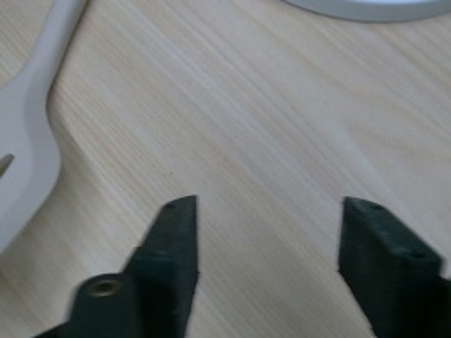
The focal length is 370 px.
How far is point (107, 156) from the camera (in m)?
0.17
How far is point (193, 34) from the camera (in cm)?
18.7
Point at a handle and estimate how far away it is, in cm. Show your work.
Location: (39, 68)
Opposite edges: (40, 37), (64, 48)
Size in the image = sqrt((64 - 40)^2 + (48 - 37)^2) = 26 px
Physical size: about 1.2 cm
Depth = focal length * physical size / size in the image = 370 * 1.2 / 26 = 17.1 cm
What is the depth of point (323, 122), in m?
0.18
